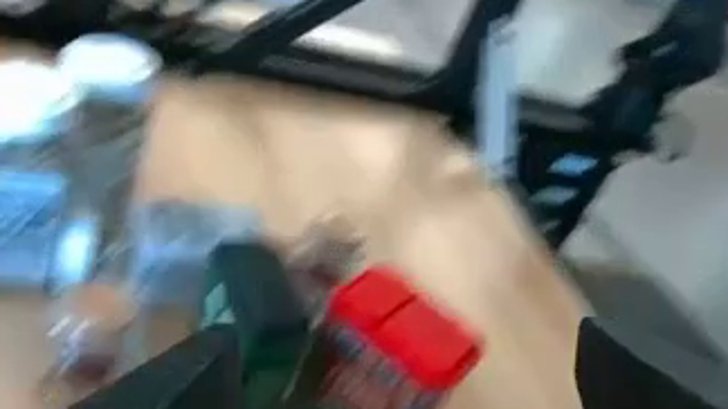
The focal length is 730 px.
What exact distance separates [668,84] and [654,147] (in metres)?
0.09

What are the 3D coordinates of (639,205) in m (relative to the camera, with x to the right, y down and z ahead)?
(1.025, 0.006, 2.760)

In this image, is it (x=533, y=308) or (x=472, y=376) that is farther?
(x=533, y=308)

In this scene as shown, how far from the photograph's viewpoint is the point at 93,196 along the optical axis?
1.238 ft

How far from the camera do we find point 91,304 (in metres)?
0.29

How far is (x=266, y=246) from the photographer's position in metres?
0.33

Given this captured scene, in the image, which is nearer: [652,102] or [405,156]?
[405,156]

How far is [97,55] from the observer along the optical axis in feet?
1.20

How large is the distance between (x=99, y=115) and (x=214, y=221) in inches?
3.20

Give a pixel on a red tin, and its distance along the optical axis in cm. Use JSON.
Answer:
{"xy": [396, 329], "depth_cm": 31.7}

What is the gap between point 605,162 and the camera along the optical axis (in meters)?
0.85

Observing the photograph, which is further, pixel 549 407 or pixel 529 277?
pixel 529 277

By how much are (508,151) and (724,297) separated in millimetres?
2075

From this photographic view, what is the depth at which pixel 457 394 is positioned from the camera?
0.42 m

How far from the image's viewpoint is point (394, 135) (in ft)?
2.22

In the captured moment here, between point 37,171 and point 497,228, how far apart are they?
0.38 m

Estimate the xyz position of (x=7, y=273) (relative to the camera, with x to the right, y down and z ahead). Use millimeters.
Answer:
(-174, 33, 346)

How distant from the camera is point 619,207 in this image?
2699 mm
